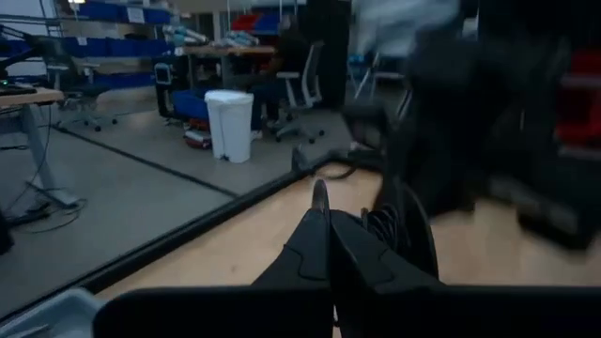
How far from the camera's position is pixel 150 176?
257.1 centimetres

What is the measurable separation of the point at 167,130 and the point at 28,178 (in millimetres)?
1695

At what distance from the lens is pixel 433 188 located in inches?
7.65

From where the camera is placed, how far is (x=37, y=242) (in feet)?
5.515

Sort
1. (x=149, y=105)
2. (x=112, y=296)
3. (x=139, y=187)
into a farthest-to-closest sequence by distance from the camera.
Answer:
(x=149, y=105), (x=139, y=187), (x=112, y=296)

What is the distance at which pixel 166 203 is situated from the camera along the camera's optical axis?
7.078ft

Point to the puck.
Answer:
(412, 236)

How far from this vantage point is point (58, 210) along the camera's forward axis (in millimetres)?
2015

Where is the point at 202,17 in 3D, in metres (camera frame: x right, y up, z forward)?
(-1.665, 2.564, 5.022)

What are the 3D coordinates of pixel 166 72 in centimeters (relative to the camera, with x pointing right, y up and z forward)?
(-168.9, 122.8, 375.9)

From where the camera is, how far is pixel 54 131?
3.727 metres

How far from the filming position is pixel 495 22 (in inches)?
7.54

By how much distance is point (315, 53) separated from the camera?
3.270 meters

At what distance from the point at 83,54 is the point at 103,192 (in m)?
3.071

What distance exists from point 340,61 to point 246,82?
1.754 meters

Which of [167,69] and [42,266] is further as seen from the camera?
[167,69]

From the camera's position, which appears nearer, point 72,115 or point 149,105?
point 72,115

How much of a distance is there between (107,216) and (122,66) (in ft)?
11.564
